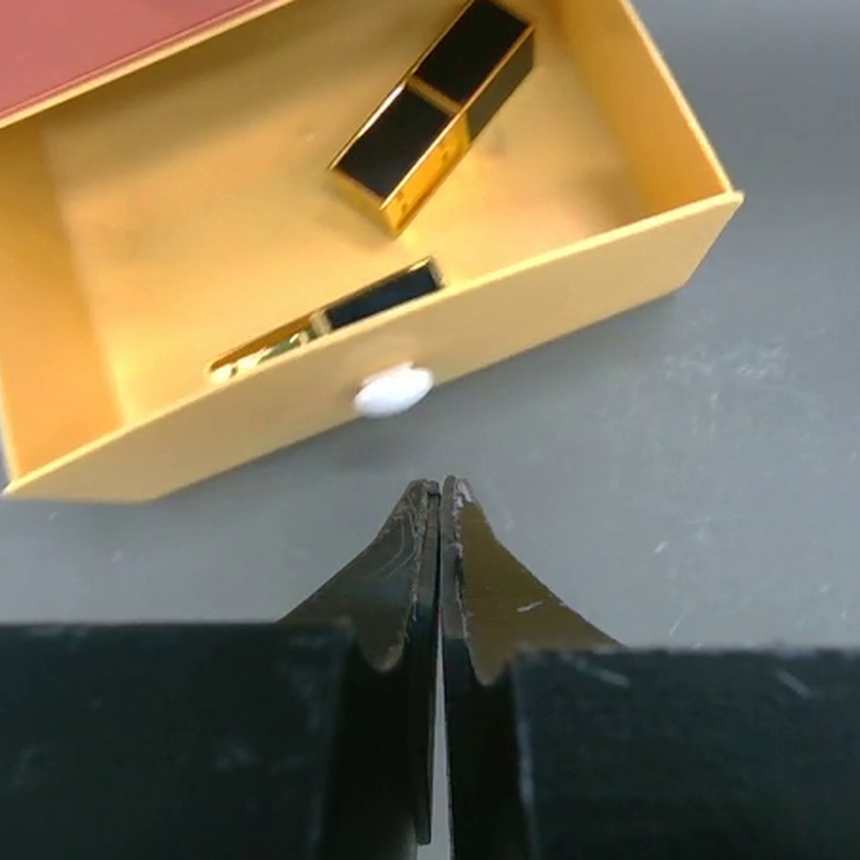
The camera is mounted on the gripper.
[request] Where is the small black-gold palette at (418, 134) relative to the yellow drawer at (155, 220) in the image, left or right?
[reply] Right.
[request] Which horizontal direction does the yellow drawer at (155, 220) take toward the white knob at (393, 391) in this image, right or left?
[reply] Right.
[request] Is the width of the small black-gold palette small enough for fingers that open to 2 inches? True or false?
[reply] True.
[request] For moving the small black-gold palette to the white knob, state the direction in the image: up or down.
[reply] Down.
